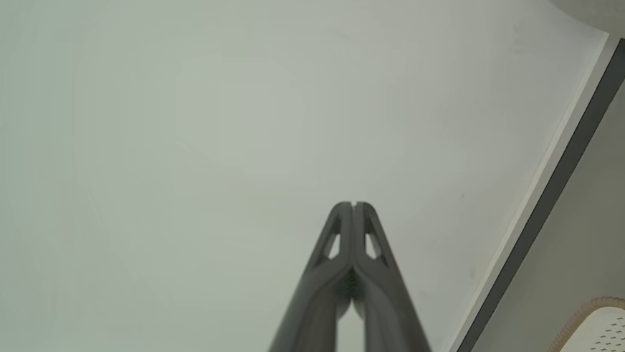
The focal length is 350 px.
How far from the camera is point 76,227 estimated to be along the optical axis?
72.7cm

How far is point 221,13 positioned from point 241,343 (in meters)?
0.746

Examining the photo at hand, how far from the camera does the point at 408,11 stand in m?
0.501

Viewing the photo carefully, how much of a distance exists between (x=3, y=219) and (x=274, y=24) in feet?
2.117

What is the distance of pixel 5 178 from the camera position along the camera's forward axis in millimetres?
677

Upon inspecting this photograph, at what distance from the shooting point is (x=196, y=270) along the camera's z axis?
0.768 metres

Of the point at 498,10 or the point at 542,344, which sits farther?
the point at 542,344

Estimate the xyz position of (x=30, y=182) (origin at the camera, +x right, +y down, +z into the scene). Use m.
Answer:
(-0.506, 0.012, 0.680)

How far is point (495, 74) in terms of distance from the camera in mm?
531

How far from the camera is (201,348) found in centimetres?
89.6

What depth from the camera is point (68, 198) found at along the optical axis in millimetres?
693

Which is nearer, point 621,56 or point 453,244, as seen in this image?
point 621,56

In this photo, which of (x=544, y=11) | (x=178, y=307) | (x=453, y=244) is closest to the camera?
(x=544, y=11)

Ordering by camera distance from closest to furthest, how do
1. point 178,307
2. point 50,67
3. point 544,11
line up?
point 544,11
point 50,67
point 178,307

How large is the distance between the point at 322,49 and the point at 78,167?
47.6 cm

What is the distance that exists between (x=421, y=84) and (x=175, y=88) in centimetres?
38.9

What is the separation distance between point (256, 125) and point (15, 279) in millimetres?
653

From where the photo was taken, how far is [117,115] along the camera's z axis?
0.610 m

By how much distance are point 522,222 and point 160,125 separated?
696 millimetres

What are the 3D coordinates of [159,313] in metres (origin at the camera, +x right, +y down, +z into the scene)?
(-0.354, 0.320, 0.840)

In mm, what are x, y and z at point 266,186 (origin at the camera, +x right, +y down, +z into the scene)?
(-84, 20, 659)

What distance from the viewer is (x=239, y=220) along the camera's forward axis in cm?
69.8

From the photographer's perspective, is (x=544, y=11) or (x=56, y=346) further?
(x=56, y=346)
